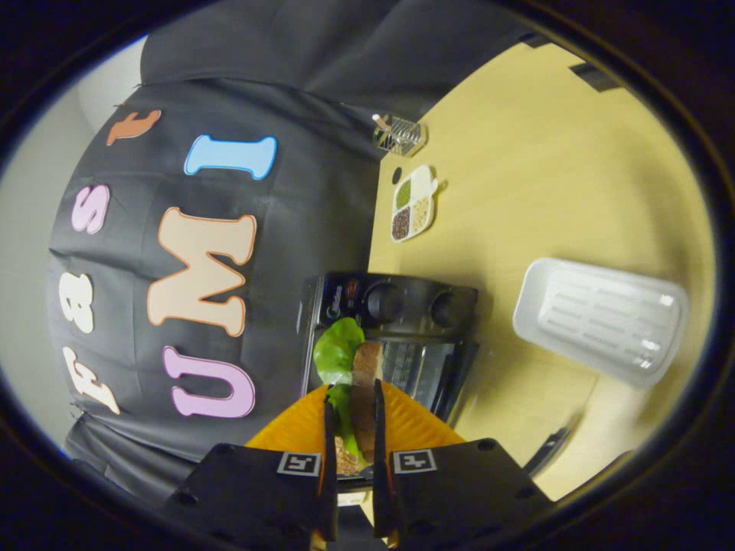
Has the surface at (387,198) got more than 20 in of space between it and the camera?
Yes.
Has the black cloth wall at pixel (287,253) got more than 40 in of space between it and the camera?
No.
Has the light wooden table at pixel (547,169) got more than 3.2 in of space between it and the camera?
Yes.
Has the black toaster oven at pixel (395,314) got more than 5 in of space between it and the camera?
Yes.
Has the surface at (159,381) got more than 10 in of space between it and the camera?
Yes.
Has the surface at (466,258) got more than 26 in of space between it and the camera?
No.
